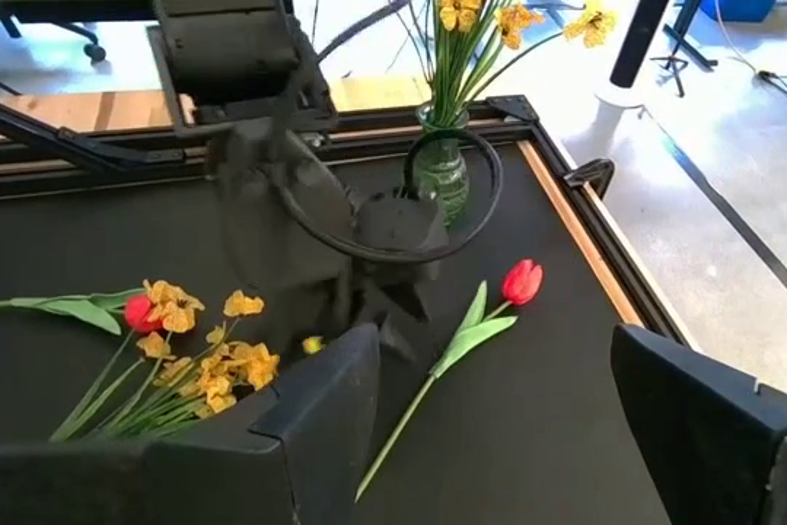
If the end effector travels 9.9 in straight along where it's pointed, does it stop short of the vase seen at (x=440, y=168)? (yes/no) yes
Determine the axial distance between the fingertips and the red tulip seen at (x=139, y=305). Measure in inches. ~10.1 in
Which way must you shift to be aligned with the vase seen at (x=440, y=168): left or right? left
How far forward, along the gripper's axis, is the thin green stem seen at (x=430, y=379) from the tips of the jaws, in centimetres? ~25.4 cm
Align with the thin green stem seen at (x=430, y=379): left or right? left
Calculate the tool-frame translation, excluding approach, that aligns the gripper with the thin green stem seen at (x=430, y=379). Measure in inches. left: 1.6 in, then down: 7.3 in
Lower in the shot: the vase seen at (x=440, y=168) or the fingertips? the fingertips
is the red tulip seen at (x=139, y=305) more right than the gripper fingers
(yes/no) no
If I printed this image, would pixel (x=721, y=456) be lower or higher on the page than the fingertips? lower
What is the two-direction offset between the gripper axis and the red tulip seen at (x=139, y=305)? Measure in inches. left: 11.1 in, then down: 4.6 in
